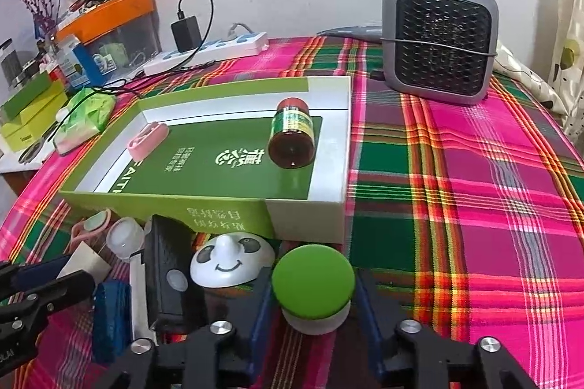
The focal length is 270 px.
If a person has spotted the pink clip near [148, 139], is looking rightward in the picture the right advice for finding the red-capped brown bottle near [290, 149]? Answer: yes
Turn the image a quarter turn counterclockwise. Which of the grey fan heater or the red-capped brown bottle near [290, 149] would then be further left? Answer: the grey fan heater
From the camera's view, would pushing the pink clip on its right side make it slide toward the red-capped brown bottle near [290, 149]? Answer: no
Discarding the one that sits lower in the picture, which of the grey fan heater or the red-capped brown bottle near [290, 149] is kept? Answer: the grey fan heater
